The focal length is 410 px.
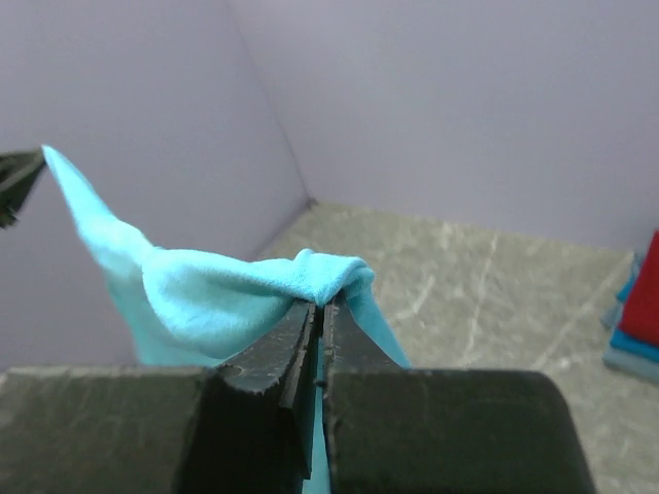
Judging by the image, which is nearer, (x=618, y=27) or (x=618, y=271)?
(x=618, y=27)

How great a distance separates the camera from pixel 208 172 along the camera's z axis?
3.174ft

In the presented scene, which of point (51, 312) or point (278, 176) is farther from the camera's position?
point (278, 176)

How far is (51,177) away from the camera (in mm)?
727

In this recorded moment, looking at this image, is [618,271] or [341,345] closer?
[341,345]

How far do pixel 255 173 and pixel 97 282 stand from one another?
18.08 inches

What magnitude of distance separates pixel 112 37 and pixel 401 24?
0.540 m

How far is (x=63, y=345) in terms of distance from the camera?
794 mm

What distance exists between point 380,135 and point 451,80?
8.73 inches

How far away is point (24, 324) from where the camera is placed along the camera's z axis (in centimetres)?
73.6

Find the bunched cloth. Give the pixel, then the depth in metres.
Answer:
(237,298), 0.154 metres

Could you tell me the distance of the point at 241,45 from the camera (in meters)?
0.972

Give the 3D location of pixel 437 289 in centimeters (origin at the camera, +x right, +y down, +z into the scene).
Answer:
(19.6, 8.9, 80.1)

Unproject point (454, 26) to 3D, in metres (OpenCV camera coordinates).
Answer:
(0.192, -0.359, 0.659)

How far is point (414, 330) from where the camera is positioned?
2.439ft

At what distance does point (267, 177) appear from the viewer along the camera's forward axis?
1.109 m

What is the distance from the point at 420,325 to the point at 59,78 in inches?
30.83

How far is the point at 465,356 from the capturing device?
0.672m
